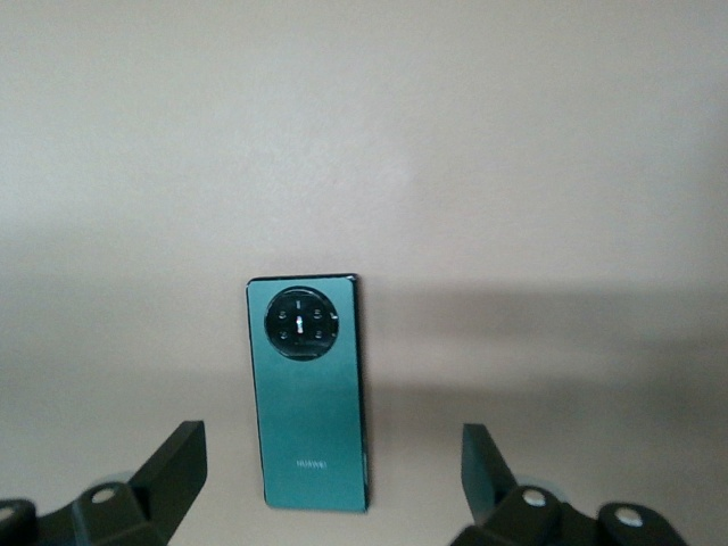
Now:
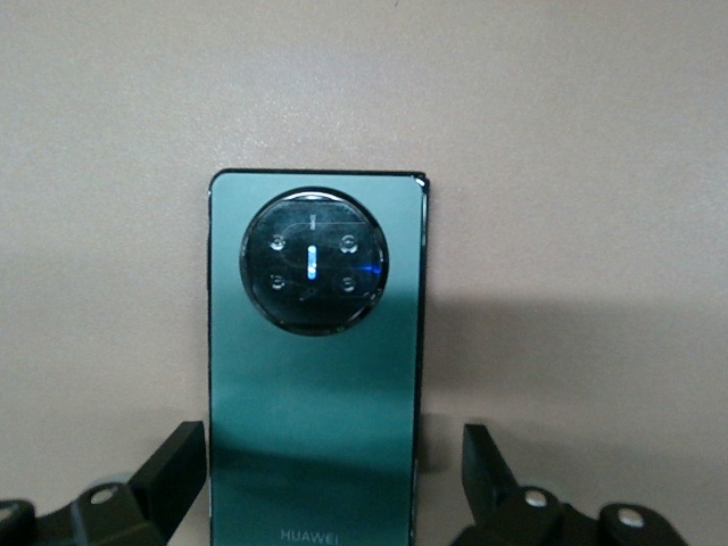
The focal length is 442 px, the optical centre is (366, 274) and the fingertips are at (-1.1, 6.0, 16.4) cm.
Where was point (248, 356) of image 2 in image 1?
[272, 372]
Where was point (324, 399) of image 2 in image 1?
[312, 392]
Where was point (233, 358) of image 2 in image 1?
[265, 374]
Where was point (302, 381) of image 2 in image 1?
[299, 383]
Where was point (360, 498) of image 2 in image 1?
[335, 442]
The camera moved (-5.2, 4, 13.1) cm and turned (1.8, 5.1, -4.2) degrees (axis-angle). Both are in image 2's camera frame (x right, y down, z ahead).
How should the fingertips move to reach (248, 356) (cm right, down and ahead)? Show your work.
Same point in image 1: (272, 372)
Lens distortion: small
With the camera's turn undone = (272, 372) rotated by (-1.8, -5.1, 4.2) degrees = (221, 380)
Shift in x = 221 - 248 = -27 px
Pixels from centre = 221 - 366 = -145 px
Depth = (focal length × move right - pixels from centre × move ahead) / shift = (442 × (-5.2) - (-145) × 13.1) / (-27) = (-2298.4 - (-1899.5)) / (-27) = -398.9 / (-27) = 14.8 cm
Right of the camera = (x - centre x) × depth / focal length = (248 - 366) × 14.8 / 442 = -4.0 cm
Down from the camera = (y - centre y) × depth / focal length = (356 - 274) × 14.8 / 442 = 2.7 cm
From the fingertips = (right, down, depth) - fingertips = (-4.0, 2.7, 14.8) - (-1.1, 6.0, 16.4) = (-2.9, -3.3, -1.6) cm
Is that point where the fingertips would close? no
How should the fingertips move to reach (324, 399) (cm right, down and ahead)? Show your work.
Same point in image 1: (312, 392)
Lens distortion: small
With the camera's turn undone = (312, 392) rotated by (-1.8, -5.1, 4.2) degrees = (262, 403)
Shift in x = 262 - 324 = -62 px
Pixels from centre = 262 - 366 = -104 px
Depth = (focal length × move right - pixels from centre × move ahead) / shift = (442 × (-5.2) - (-104) × 13.1) / (-62) = (-2298.4 - (-1362.4)) / (-62) = -936 / (-62) = 15.1 cm
Right of the camera = (x - centre x) × depth / focal length = (324 - 366) × 15.1 / 442 = -1.4 cm
Down from the camera = (y - centre y) × depth / focal length = (399 - 274) × 15.1 / 442 = 4.3 cm
From the fingertips = (right, down, depth) - fingertips = (-1.4, 4.3, 15.1) - (-1.1, 6.0, 16.4) = (-0.3, -1.7, -1.3) cm
Is that point where the fingertips would close? maybe
